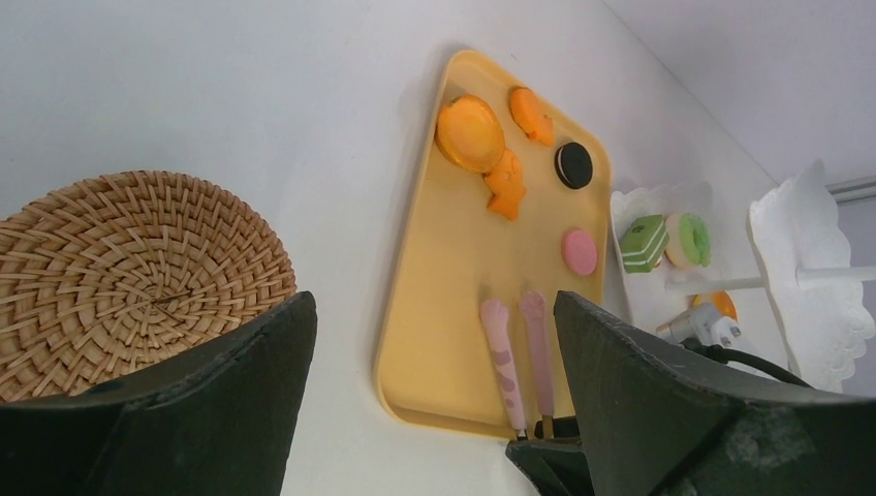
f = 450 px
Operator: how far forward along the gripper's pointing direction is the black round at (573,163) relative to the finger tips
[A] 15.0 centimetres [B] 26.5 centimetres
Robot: B
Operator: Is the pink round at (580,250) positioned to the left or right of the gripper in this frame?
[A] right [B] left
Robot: A
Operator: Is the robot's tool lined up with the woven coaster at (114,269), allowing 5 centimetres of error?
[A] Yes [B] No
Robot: B
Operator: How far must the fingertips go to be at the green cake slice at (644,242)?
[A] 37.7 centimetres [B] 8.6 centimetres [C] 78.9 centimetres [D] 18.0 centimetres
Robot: A
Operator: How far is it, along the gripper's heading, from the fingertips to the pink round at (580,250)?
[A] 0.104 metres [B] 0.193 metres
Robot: B
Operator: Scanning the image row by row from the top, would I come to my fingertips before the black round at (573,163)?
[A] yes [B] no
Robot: B
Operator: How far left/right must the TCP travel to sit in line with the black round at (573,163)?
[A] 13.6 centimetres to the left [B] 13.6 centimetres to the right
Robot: B
